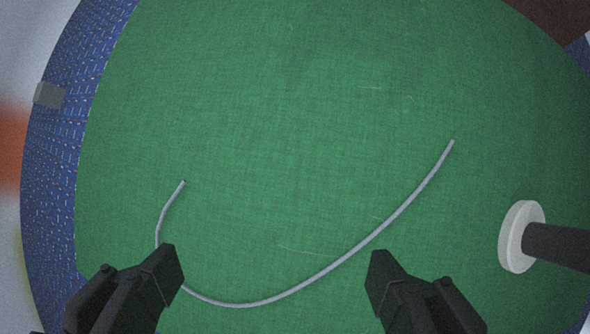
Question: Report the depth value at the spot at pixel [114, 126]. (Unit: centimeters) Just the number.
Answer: 23.2

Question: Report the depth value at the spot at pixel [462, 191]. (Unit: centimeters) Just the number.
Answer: 17.8

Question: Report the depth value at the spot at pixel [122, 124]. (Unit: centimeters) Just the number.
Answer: 22.9

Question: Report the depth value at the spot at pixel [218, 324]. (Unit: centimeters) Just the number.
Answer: 19.2

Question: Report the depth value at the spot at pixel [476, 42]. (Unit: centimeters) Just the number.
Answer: 18.7

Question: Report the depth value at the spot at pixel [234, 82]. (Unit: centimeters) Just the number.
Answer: 21.4

